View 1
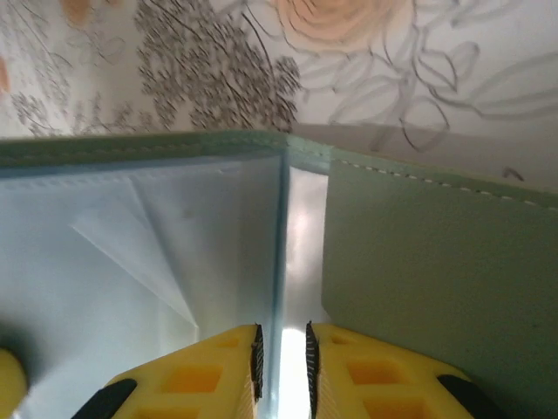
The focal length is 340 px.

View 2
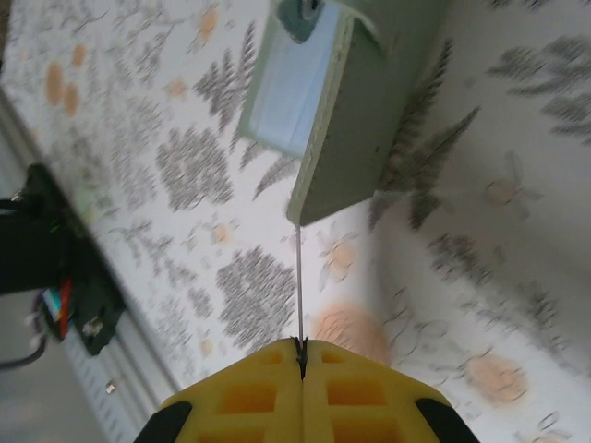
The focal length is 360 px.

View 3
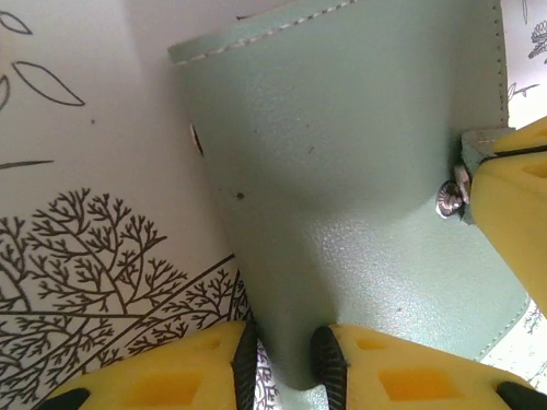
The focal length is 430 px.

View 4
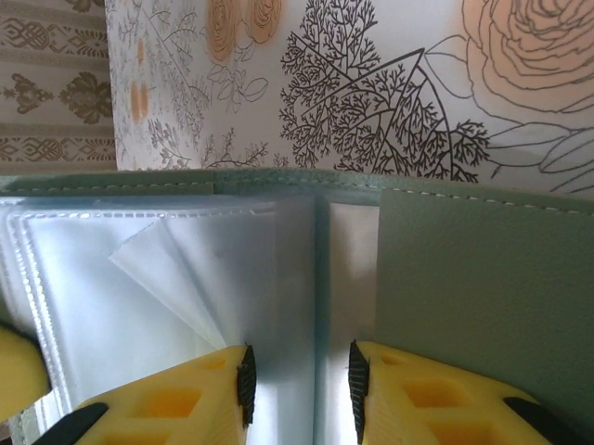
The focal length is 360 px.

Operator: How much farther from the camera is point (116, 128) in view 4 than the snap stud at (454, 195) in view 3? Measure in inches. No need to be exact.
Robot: 14 inches
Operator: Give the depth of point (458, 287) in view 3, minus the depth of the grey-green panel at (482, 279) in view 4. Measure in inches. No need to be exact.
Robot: 2 inches
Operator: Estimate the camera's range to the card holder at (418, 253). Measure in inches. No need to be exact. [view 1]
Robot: around 3 inches
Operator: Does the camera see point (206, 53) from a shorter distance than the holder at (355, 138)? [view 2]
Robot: no
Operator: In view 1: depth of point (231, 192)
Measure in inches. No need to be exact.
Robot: around 3 inches
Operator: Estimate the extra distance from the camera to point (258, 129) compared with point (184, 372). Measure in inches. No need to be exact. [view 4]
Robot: around 3 inches
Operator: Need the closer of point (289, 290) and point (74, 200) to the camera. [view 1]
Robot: point (74, 200)
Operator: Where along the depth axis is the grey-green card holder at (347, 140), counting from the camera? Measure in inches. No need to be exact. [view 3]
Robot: around 3 inches
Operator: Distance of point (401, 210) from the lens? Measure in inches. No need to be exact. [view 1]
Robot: around 3 inches
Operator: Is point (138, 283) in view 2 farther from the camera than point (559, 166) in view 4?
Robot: yes
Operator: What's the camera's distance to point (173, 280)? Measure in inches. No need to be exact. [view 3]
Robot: around 3 inches
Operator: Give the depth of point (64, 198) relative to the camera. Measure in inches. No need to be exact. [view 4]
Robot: around 3 inches
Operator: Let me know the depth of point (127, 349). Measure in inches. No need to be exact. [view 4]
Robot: around 3 inches
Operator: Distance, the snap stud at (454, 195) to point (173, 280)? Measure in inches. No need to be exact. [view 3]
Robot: around 3 inches
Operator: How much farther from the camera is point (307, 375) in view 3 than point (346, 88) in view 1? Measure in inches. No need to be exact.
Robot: 1 inch
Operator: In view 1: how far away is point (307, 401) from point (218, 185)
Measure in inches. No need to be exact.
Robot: around 3 inches
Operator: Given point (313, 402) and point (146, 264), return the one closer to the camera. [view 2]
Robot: point (313, 402)
